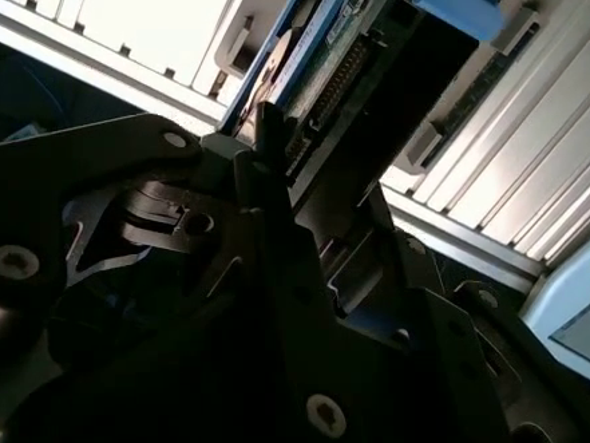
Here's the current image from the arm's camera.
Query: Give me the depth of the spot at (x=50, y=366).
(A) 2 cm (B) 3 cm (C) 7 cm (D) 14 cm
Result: C
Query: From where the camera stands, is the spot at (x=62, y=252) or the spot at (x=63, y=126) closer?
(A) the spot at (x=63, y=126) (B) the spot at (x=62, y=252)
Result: B
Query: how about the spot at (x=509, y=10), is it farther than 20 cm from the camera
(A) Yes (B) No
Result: A
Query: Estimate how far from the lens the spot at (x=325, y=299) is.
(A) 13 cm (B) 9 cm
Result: B
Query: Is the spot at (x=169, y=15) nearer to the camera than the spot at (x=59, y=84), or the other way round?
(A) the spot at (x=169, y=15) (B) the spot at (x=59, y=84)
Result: A
